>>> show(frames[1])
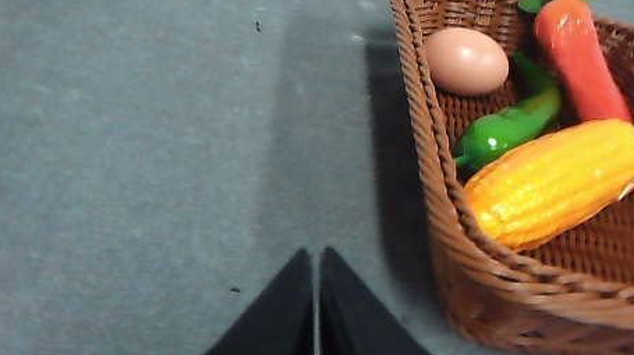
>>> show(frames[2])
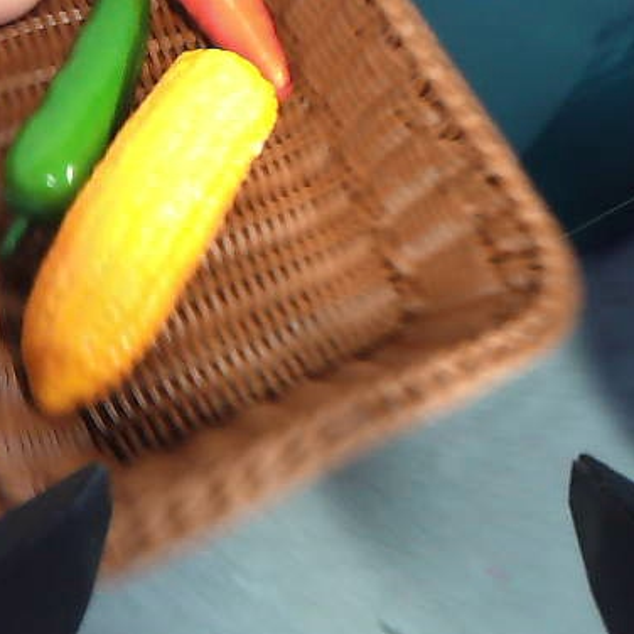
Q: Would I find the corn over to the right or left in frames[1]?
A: right
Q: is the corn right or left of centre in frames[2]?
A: left
